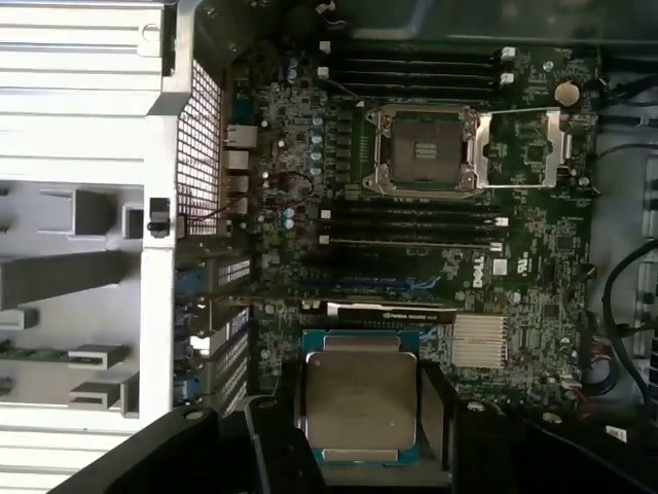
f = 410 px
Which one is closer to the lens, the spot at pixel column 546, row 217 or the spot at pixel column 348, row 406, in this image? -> Going with the spot at pixel column 348, row 406.
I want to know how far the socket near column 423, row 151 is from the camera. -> Around 339 mm.
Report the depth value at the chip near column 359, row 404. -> The depth is 156 mm.
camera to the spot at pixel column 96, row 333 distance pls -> 375 mm from the camera.
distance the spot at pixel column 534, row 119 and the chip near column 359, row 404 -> I'd say 296 mm.
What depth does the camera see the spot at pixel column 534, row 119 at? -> Close to 338 mm.
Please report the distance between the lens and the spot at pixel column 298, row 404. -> 136 mm.
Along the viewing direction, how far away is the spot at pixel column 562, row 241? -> The depth is 343 mm.
